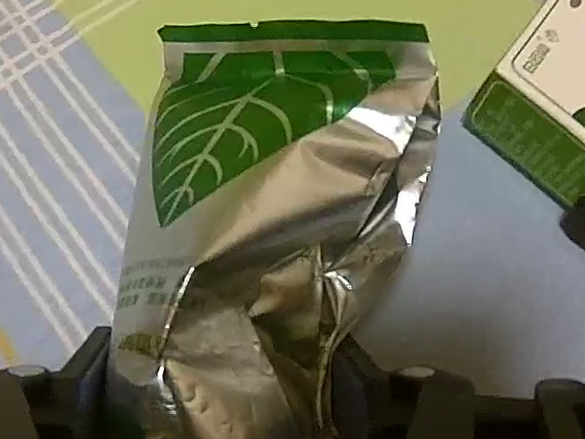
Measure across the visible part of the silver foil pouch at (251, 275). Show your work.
Physical size ≈ 5.4 cm
Endpoints: (125, 254), (377, 297)
Apparent size = √((377 - 125)² + (297 - 254)²) = 256 px
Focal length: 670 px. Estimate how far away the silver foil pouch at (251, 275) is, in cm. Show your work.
Depth = focal length · physical size / apparent size = 670 · 5.4 / 256 = 14.1 cm
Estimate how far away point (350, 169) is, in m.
0.134
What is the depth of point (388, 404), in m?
0.104
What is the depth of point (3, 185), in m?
0.196
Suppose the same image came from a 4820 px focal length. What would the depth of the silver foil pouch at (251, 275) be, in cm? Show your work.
Depth = focal length · physical size / apparent size = 4820 · 5.4 / 256 = 101.7 cm
